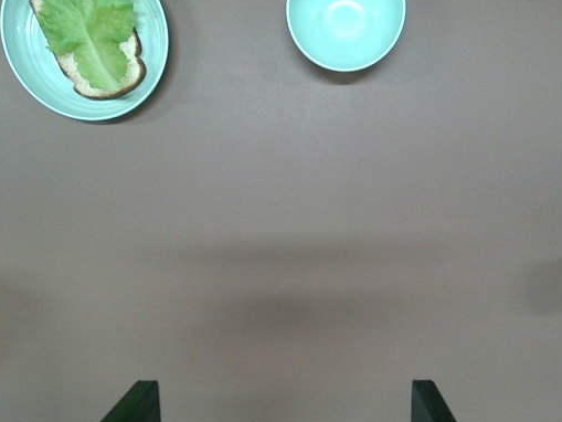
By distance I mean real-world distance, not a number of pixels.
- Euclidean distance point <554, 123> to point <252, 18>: 41.5 centimeters.
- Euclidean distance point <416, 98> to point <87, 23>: 41.0 centimeters.
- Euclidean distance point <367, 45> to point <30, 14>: 41.5 centimeters.
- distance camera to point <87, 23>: 52.8 centimeters.
